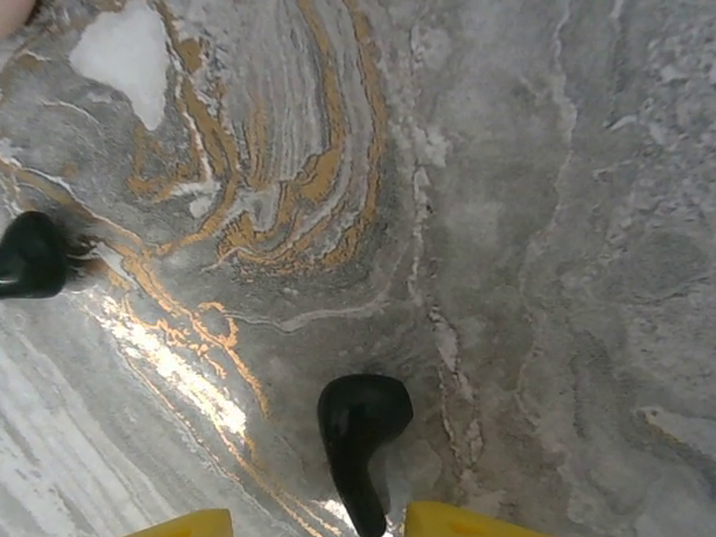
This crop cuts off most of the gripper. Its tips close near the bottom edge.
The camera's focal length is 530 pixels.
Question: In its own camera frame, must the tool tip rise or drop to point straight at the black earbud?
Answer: Up from the camera's view.

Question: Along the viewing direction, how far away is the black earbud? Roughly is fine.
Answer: About 9 centimetres from the camera.

